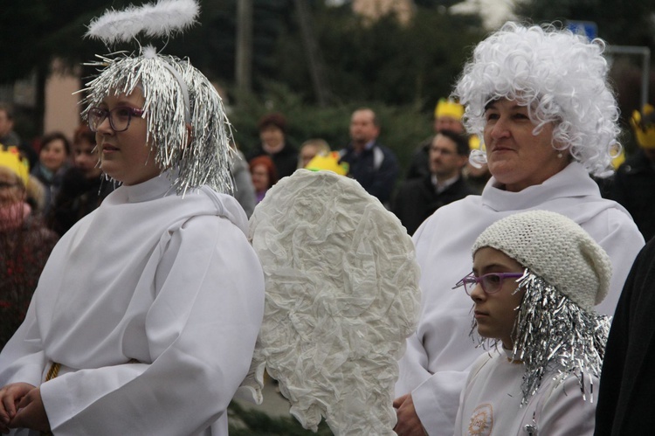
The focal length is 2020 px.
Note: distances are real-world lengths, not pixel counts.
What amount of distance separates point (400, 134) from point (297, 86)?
18.2m

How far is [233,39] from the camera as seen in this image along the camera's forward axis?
65727mm

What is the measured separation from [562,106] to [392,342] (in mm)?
1404

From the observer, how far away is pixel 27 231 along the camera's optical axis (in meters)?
10.4

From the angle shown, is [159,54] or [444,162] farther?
[444,162]

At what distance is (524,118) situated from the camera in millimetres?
7390

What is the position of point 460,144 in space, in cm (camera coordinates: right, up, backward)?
(100, 55, -1510)

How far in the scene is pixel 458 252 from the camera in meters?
7.49

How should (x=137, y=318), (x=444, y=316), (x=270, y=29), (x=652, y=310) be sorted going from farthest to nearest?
(x=270, y=29)
(x=444, y=316)
(x=137, y=318)
(x=652, y=310)

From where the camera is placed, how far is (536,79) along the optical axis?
7.31 metres

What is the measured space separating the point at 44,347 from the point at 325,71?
1729 inches

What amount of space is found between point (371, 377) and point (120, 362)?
2.70 feet

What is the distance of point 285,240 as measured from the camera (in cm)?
648

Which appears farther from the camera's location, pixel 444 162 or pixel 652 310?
pixel 444 162

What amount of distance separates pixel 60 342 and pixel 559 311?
5.18ft

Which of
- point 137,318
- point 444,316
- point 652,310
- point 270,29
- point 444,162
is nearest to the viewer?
point 652,310

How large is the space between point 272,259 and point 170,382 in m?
0.76

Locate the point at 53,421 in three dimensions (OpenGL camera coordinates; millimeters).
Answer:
(-809, -601, -5964)

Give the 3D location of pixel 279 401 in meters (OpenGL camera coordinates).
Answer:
(-0.19, -0.73, -8.00)

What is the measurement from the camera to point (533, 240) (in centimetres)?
594

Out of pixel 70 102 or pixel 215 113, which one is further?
pixel 70 102

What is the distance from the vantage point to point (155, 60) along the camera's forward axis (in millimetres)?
6565

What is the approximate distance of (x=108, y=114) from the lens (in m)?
6.45
